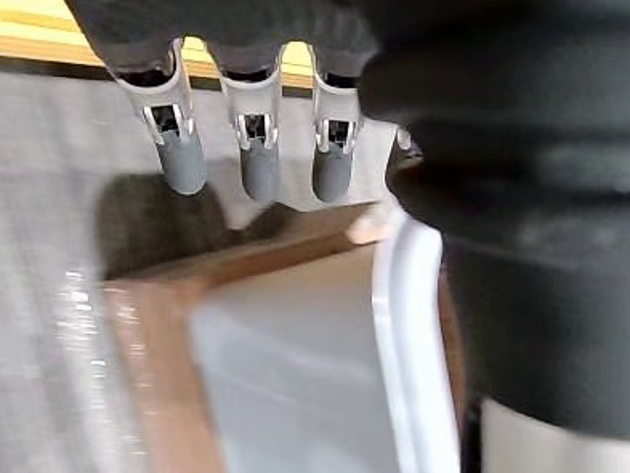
Looking at this photo, what's the depth of the point at x=140, y=470 in cm? Return JSON.
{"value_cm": 66}
Looking at this photo, what's the depth of the point at x=108, y=116 in cm? Return JSON.
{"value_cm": 66}
Looking at this photo, what's the depth of the point at x=48, y=444 in cm? Return JSON.
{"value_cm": 58}
Looking at this photo, what's the depth of the point at x=500, y=329 in cm? Return JSON.
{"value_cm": 6}
Looking at this photo, what's the depth of the point at x=10, y=225 in cm? Return JSON.
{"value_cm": 57}
Looking at this photo, what's the depth of the point at x=268, y=8 in cm? Return JSON.
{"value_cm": 8}
